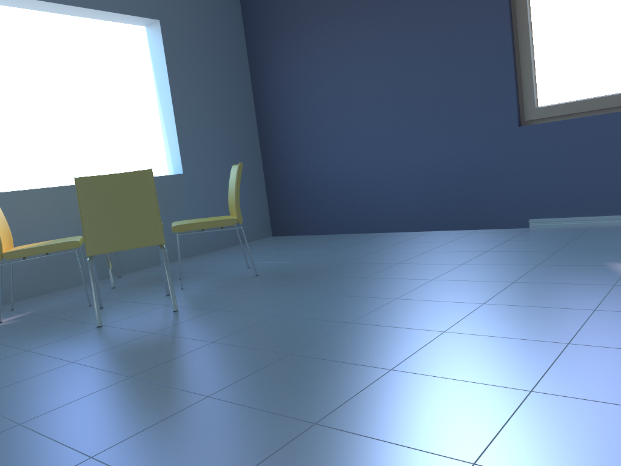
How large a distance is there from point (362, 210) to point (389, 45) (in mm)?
1364

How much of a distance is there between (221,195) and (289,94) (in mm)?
1117

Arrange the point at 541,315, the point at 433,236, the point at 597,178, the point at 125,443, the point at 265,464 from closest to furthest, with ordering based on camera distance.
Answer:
1. the point at 265,464
2. the point at 125,443
3. the point at 541,315
4. the point at 597,178
5. the point at 433,236

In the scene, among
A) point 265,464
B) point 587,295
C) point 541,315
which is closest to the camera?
point 265,464

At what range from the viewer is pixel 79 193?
245cm

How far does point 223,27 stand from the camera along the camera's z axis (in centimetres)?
496

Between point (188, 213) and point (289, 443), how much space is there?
3605 millimetres

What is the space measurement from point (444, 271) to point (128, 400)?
1720 millimetres

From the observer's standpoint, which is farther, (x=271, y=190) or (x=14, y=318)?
(x=271, y=190)

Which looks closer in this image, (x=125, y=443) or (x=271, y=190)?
(x=125, y=443)

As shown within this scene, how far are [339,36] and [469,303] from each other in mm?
3103

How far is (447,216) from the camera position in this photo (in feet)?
13.7

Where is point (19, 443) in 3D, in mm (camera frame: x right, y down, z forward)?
(-743, 536, 1372)

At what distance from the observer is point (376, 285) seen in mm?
2630

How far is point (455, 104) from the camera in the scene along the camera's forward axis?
13.1ft

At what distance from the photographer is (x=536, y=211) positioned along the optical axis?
12.3 ft

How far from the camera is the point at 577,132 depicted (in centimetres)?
351

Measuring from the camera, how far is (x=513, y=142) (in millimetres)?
3773

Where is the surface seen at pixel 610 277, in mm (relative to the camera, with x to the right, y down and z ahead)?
(1241, 184, 2221)

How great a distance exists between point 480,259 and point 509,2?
191cm

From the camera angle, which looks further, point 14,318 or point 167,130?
point 167,130

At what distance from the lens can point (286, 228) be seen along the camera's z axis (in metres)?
5.25

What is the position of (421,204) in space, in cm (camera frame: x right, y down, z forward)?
(89, -23, 430)
